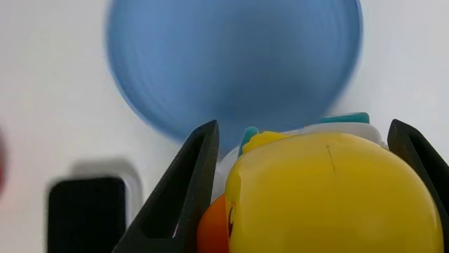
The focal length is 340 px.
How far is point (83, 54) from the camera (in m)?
0.297
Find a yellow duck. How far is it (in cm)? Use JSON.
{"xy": [320, 229], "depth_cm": 6.8}
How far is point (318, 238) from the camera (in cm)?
6.8
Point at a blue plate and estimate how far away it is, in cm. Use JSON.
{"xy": [233, 34], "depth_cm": 29.4}
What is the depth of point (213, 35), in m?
0.294
